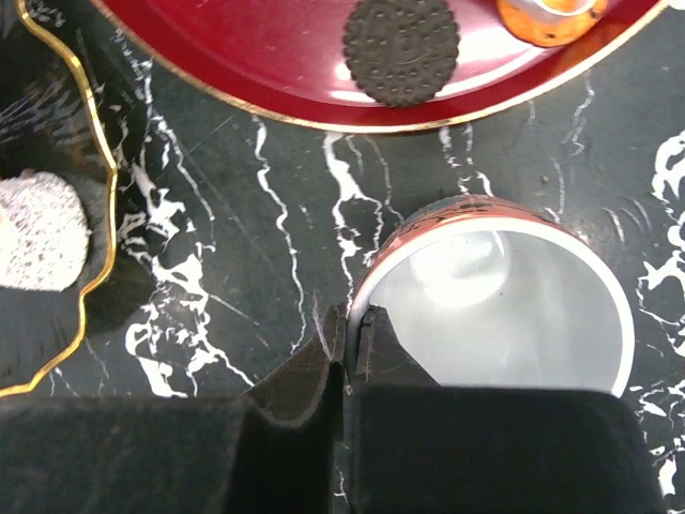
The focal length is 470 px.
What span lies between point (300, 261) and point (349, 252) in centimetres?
2.6

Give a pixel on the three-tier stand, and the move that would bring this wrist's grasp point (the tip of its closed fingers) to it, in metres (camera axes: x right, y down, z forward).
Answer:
(99, 214), offset (-0.118, -0.039, 0.077)

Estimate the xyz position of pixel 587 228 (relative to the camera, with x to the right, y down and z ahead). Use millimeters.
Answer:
(117, -14, 212)

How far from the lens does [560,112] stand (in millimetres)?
200

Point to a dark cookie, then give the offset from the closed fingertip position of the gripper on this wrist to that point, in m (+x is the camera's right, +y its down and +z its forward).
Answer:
(400, 48), offset (0.020, -0.107, 0.046)

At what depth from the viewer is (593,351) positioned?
0.135 metres

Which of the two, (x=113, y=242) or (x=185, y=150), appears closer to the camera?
(x=113, y=242)

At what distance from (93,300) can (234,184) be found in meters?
0.110

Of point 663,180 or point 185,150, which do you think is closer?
point 663,180

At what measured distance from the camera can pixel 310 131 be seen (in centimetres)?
22.2

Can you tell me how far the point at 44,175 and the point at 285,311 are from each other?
0.432 feet

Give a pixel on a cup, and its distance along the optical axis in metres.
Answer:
(496, 311), 0.181 metres

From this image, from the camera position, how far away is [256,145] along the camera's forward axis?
0.229 m

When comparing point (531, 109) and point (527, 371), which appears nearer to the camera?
point (527, 371)

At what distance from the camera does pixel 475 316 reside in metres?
0.184

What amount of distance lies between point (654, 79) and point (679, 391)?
0.516 ft

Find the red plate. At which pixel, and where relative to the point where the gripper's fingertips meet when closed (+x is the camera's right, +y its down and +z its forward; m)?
(280, 64), offset (-0.032, -0.105, 0.062)

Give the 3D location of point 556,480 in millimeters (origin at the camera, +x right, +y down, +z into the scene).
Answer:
(14, 14, 29)

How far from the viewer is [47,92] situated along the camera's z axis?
0.235m

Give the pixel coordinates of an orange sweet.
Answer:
(551, 15)

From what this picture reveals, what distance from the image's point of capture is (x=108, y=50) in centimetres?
22.9

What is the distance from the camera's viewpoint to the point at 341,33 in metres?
0.203
